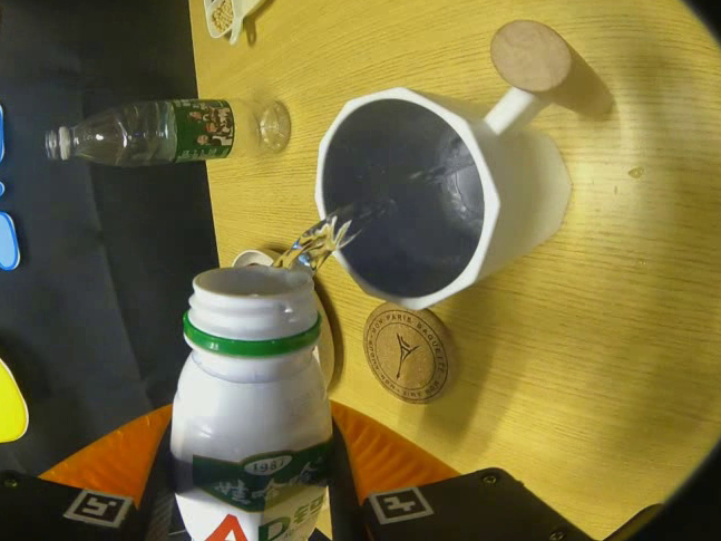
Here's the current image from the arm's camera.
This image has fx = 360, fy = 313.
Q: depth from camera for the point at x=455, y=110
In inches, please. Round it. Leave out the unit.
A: 4
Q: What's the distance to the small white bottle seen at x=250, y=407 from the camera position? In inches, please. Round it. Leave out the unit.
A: 4
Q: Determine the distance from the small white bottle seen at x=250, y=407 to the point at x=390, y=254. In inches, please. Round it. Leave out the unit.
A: 3
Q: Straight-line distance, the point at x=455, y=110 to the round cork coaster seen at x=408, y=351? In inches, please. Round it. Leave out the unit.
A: 8
